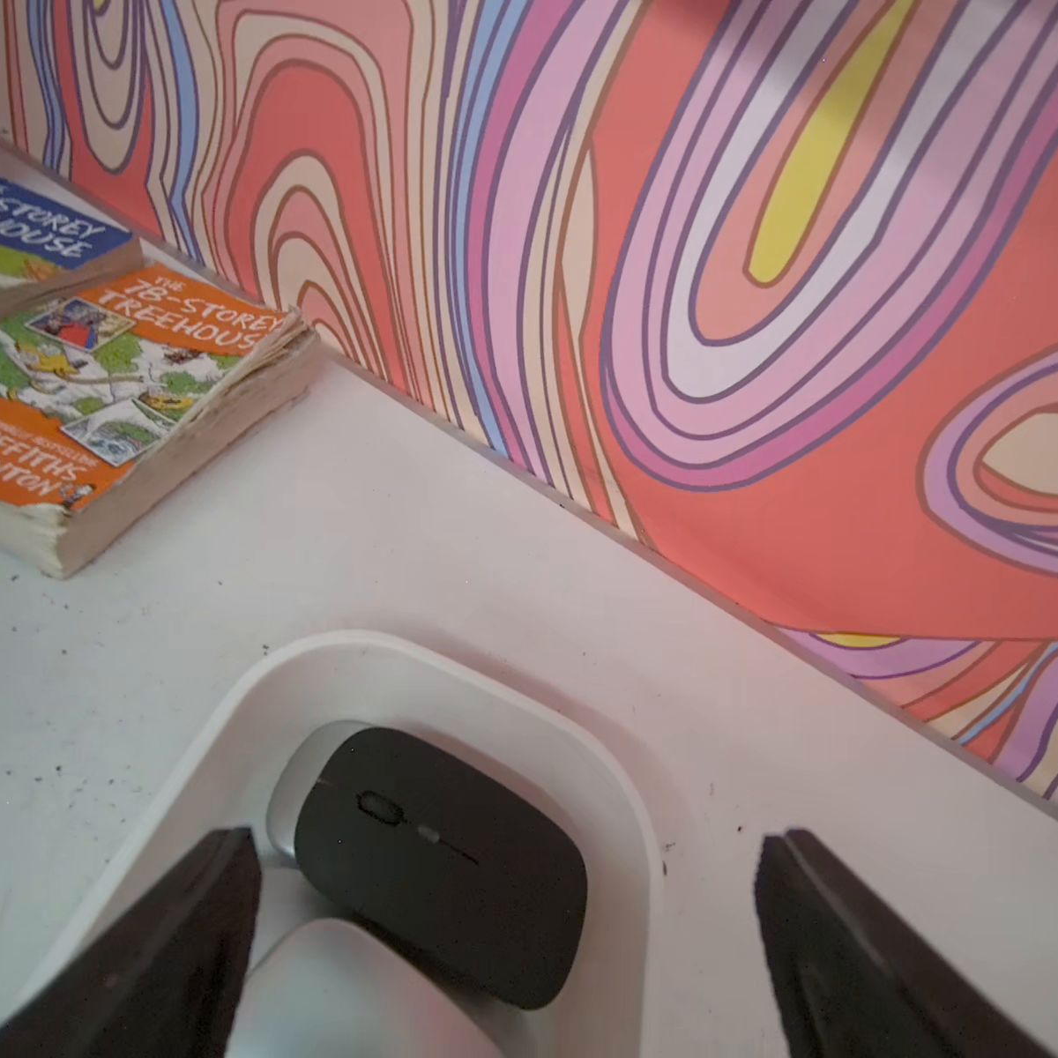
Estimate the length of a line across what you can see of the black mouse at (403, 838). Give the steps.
Actual span ≈ 12.9 cm
Opposite edges: (286, 767), (578, 946)
Span in pixels = √((578 - 286)² + (946 - 767)²) = 342 px
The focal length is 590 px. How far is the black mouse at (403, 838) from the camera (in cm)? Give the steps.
Depth = focal length · actual span / span in pixels = 590 · 12.9 / 342 = 22.3 cm
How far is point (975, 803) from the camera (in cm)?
38.7
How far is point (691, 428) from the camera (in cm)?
40.9
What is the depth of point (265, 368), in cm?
35.1
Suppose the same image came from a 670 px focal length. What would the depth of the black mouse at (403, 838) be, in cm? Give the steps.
Depth = focal length · actual span / span in pixels = 670 · 12.9 / 342 = 25.3 cm
